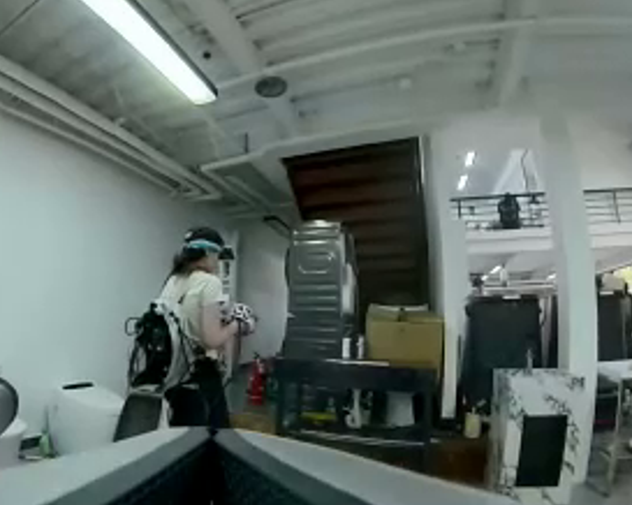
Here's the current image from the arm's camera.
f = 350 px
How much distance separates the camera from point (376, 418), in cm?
About 274 cm.
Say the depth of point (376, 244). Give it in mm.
About 4048 mm.
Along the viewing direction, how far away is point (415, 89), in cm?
About 273 cm.
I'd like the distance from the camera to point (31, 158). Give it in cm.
About 193 cm.
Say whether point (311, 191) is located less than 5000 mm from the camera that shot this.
Yes.
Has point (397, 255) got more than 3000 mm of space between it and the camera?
Yes.
